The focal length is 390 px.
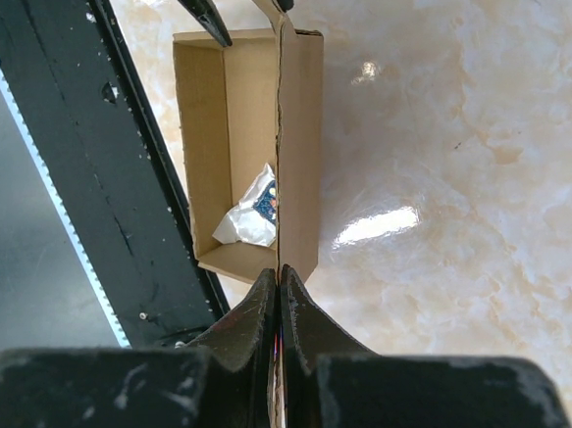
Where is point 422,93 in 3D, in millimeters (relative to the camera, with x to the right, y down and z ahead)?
(107, -95, 302)

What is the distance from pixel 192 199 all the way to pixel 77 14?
8.07 inches

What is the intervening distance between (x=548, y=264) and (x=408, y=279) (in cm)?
11.3

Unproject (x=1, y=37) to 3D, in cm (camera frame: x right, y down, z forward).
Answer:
(-26.8, -16.6, 36.6)

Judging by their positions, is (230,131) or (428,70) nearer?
(428,70)

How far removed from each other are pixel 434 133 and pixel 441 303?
5.91 inches

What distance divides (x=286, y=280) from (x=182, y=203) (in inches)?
10.76

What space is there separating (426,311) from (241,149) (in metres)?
0.221

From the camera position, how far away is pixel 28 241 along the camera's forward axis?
0.426m

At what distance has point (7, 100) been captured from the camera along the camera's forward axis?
0.384m

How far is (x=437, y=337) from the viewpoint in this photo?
1.151 ft

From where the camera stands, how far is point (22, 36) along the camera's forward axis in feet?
1.185

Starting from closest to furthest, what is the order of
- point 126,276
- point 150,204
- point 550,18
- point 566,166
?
1. point 550,18
2. point 566,166
3. point 150,204
4. point 126,276

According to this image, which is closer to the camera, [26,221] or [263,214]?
[263,214]

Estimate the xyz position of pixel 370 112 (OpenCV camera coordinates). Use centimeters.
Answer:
(6.9, -8.3, 31.5)

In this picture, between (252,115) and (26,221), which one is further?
(26,221)

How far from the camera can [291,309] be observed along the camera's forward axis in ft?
0.329

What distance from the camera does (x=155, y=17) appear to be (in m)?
0.335

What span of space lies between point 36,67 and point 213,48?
193 millimetres

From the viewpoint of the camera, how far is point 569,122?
284mm

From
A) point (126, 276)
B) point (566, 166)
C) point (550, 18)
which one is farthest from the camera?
point (126, 276)

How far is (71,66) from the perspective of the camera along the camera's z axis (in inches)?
14.22

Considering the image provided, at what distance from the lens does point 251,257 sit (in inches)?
13.18
